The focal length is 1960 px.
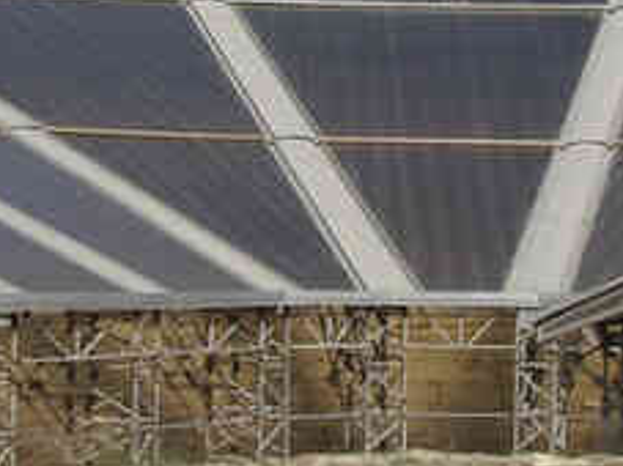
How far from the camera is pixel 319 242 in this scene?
28.6 metres

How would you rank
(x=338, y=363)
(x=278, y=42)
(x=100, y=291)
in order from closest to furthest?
(x=100, y=291), (x=338, y=363), (x=278, y=42)

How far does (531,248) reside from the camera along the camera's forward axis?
28.5m

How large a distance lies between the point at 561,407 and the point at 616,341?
1.26 meters

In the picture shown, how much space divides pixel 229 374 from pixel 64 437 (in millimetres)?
3677

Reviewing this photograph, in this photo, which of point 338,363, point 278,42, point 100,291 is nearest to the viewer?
point 100,291

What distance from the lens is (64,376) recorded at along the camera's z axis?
95.8ft

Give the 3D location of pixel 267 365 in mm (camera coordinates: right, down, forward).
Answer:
(-648, 1967, 28971)

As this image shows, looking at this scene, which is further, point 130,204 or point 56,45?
point 56,45

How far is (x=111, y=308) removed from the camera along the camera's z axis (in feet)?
81.7

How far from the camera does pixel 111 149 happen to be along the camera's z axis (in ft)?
100

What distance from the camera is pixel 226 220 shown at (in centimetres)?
2879

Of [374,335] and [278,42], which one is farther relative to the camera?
[278,42]

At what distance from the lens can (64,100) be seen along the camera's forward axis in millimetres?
32019

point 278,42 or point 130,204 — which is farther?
point 278,42

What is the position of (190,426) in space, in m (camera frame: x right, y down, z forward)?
(-1.66, 2.65, 26.92)

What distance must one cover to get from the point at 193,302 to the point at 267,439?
3.34 metres

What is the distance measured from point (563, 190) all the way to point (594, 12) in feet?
27.5

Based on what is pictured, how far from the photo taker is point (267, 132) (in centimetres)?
3194

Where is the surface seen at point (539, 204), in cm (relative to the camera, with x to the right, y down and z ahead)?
(348, -44, 2980)

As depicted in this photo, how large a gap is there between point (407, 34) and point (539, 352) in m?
10.7

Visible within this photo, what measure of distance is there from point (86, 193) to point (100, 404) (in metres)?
3.11

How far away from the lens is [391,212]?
29.8 meters
